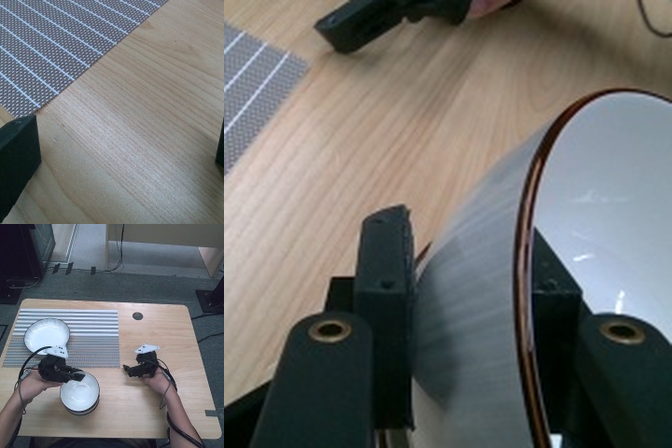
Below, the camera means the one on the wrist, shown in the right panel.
What is the depth value of point 328,275, in centimeters? Leave out the unit.
20.7

Where along the depth axis is point 286,6, counting from the camera, in centimeters? Leave out the unit.
27.0

Range to point 401,121, in centimeters? Leave out the unit.
26.1

I need to know which is nearer the camera, point 313,303 or point 661,22.
point 313,303

How far does point 347,200 lie from the point of view of this shot, in centimeters? Leave out the unit.
22.7

Estimate the camera's range to point 351,130. Report lengths in centimeters. Leave out the unit.
24.6

Quick check: how far is point 661,22 from point 328,275, in centimeters? Leave out the unit.
33.8

